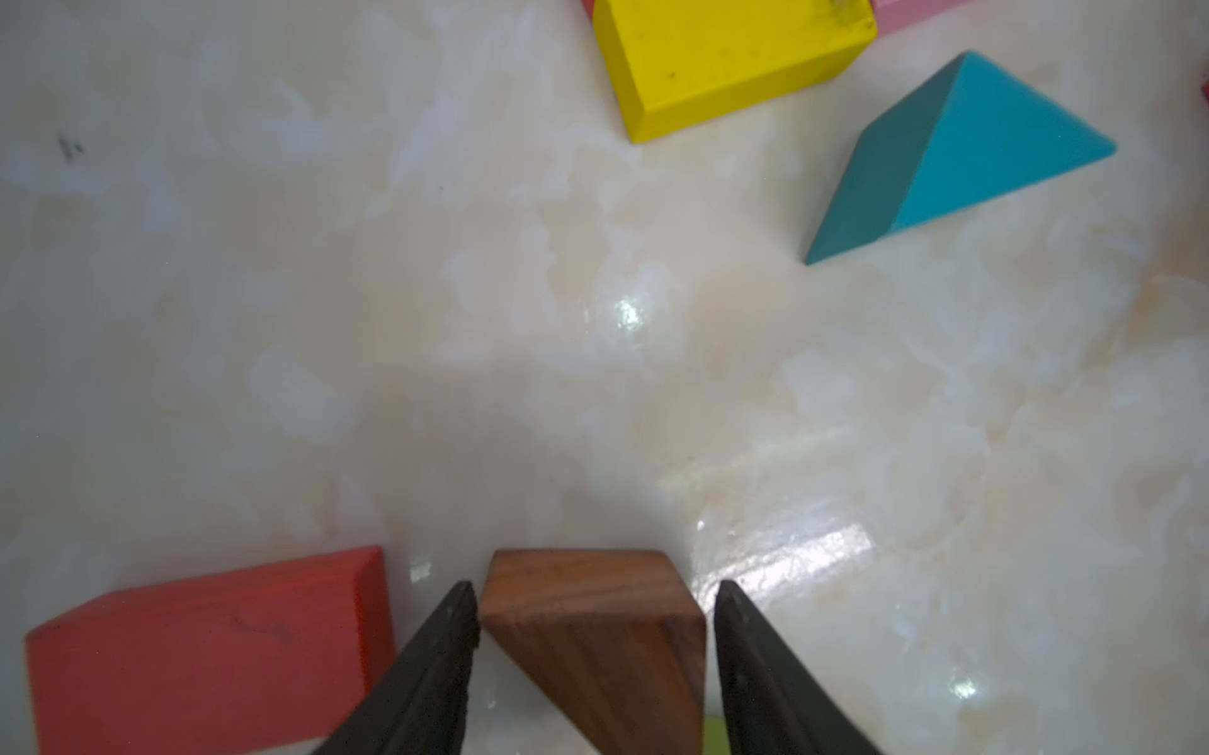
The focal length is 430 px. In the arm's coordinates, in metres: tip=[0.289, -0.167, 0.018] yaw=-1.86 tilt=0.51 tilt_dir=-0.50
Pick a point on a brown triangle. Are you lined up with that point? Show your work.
Brown triangle: at (588, 628)
Going straight down, the gripper lands at: (599, 607)
Offset right in the picture ≈ -0.004 m
Offset up in the picture ≈ 0.004 m
Picture right, in the arm's axes = (cos(yaw), sin(yaw)) = (cos(-1.86), sin(-1.86)) = (-0.285, -0.958)
Picture up, in the arm's axes = (-sin(yaw), cos(yaw)) = (0.958, -0.285)
Move = offset right · picture right + offset up · picture up = -0.004 · (-0.285, -0.958) + 0.004 · (0.958, -0.285) = (0.005, 0.003) m
Goal = tip + move = (0.289, -0.167) + (0.005, 0.003) = (0.294, -0.164) m
Distance to move = √(0.005² + 0.003²) = 0.006 m
Lined up (within 0.02 m)? 0.006 < 0.02, so yes
